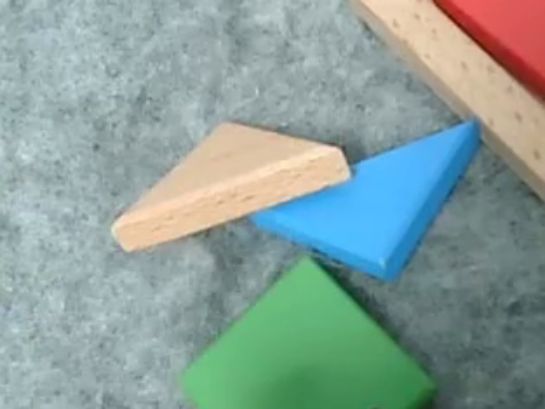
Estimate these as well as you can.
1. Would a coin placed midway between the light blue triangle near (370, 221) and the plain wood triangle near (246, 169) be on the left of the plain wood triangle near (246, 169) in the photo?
no
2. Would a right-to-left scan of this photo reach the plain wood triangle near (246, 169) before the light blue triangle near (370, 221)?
no
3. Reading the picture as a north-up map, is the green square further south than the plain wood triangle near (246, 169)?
yes
